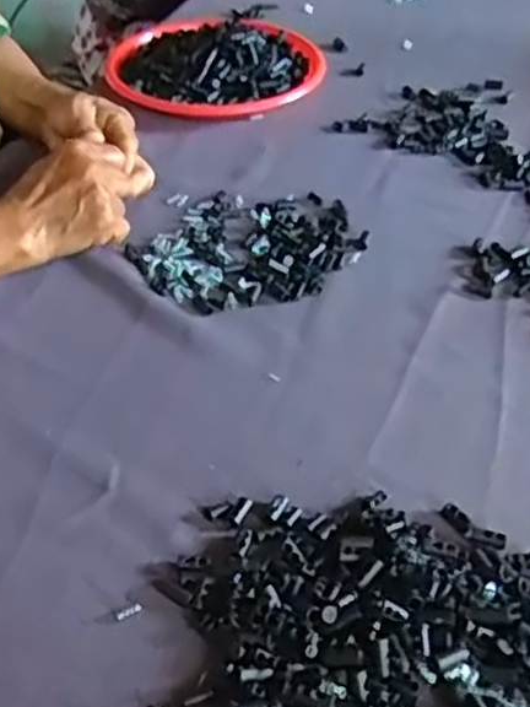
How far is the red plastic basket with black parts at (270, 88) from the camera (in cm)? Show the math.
Opposite edges: (103, 69), (326, 69)
Actual span: about 24.0 cm
Span in pixels = 326 - 103 = 223 px
Focal length: about 830 px
Depth = focal length * actual span / span in pixels = 830 * 24.0 / 223 = 89.3 cm
